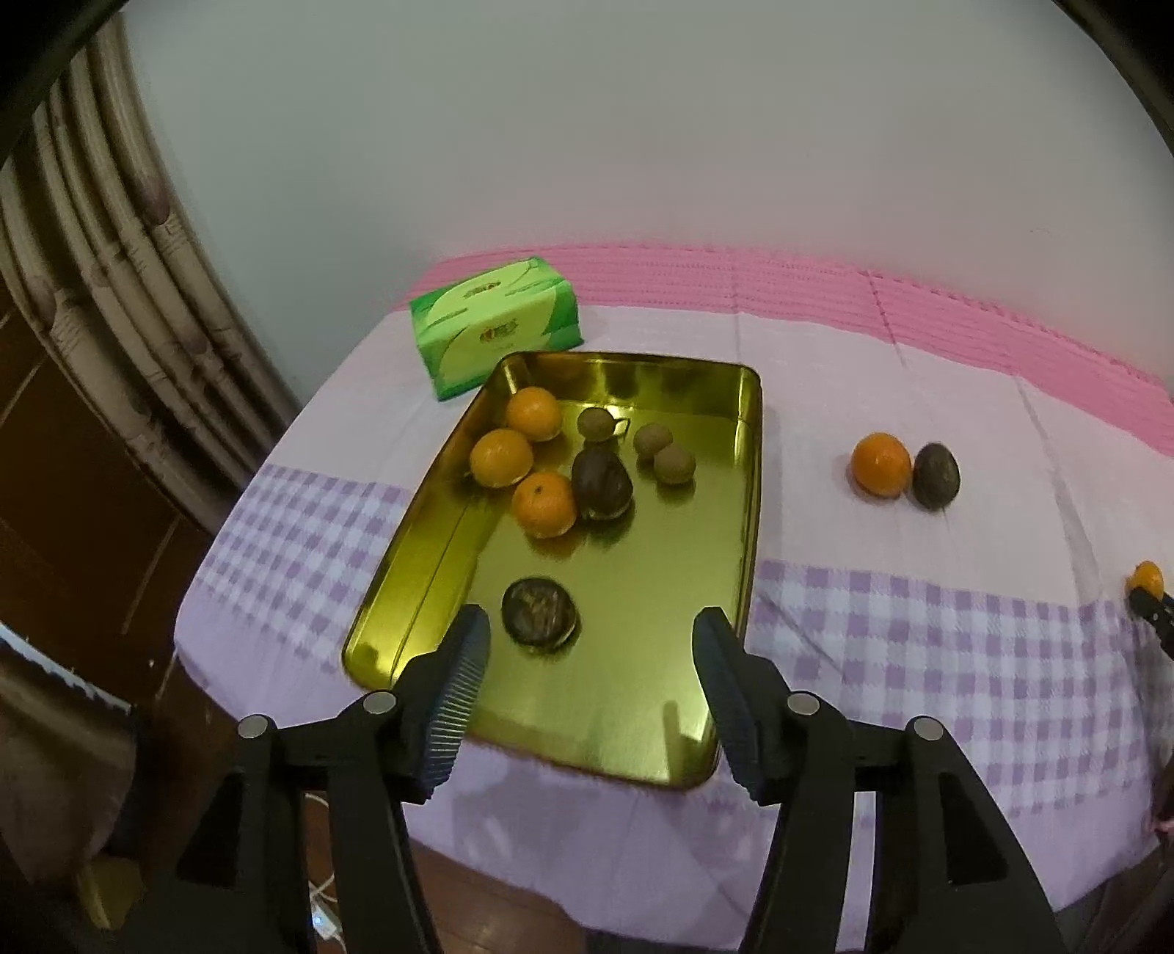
Does nudging the orange @ (544, 501) toward the left edge of the picture mean closing in on the dark wrinkled fruit @ (935, 468) sideways?
no
Put a dot at the midpoint of the dark wrinkled fruit @ (935, 468) and the orange @ (544, 501): is the dark wrinkled fruit @ (935, 468) to the dot's right or left?
right
